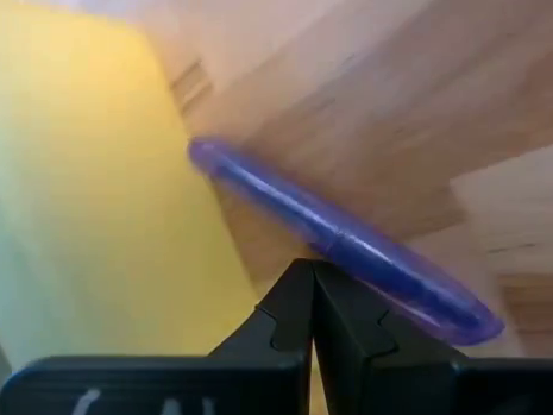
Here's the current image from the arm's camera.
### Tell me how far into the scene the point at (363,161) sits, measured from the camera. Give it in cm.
Estimated at 8.9 centimeters.

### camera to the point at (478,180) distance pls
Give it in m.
0.077 meters or so.

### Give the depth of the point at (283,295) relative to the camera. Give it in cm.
The camera is 8.0 centimeters from the point at (283,295).

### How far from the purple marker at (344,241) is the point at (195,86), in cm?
Roughly 5.9 centimeters.

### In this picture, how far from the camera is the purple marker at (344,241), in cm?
9.3 centimeters.

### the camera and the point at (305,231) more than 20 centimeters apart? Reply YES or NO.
NO.

